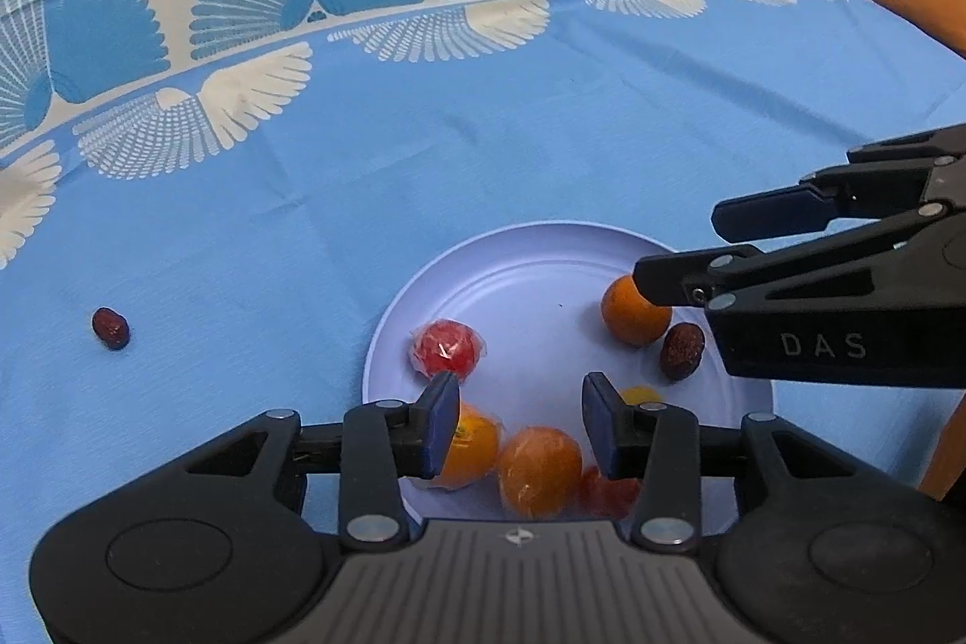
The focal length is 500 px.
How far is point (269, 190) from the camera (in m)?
0.342
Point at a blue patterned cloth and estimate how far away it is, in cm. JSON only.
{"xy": [470, 136], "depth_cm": 39.4}
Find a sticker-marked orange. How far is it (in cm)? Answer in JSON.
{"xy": [470, 448], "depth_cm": 19.4}
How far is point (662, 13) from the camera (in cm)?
61.3
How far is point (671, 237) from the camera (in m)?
0.330
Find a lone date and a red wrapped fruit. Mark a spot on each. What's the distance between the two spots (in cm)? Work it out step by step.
Lone date: at (111, 329), depth ~ 23.4 cm
Red wrapped fruit: at (447, 347), depth ~ 23.2 cm
Gap across the image ~ 22.5 cm
Depth gap = 23.4 - 23.2 = 0.2 cm
Distance = sqrt(gap across the image**2 + depth gap**2) = sqrt(22.5**2 + 0.2**2) = 22.5 cm
